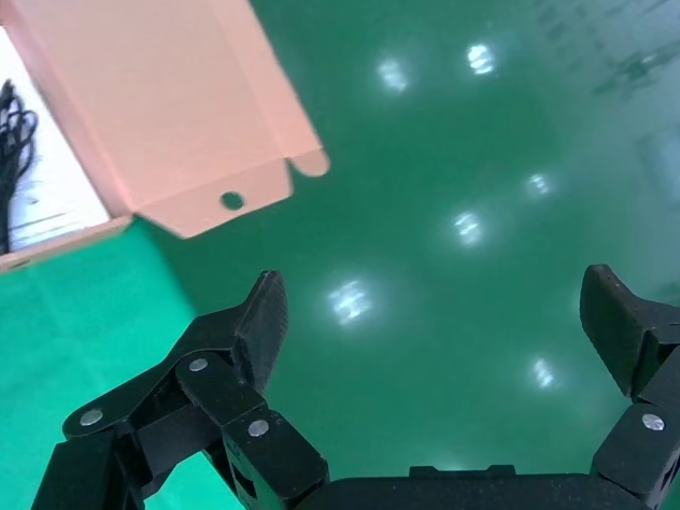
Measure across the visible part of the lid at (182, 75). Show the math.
Real size ≈ 24.5 cm
Opposite edges: (68, 134), (264, 34)
Size in pixels = √((264 - 68)² + (134 - 34)²) = 220 px
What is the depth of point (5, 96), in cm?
43.7
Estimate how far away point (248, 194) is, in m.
0.504
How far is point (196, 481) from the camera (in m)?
0.457
